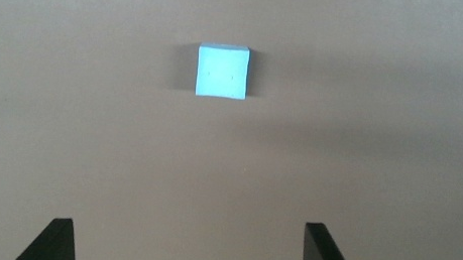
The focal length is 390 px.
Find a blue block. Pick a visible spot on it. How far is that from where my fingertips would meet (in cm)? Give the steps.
Where the fingertips would meet: at (189, 244), depth ~ 16.4 cm
Blue block: at (223, 65), depth ~ 47.3 cm
Ahead = object depth - fingertip depth = 47.3 - 16.4 = 30.9 cm
Right of the fingertips ~ 2.2 cm
Down from the fingertips ~ -10.1 cm
Total distance = sqrt(ahead**2 + right**2 + down**2) = sqrt(30.9**2 + 2.2**2 + (-10.1)**2) = 32.6 cm
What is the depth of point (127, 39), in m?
0.53
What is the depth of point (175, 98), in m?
0.54
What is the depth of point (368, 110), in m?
0.54
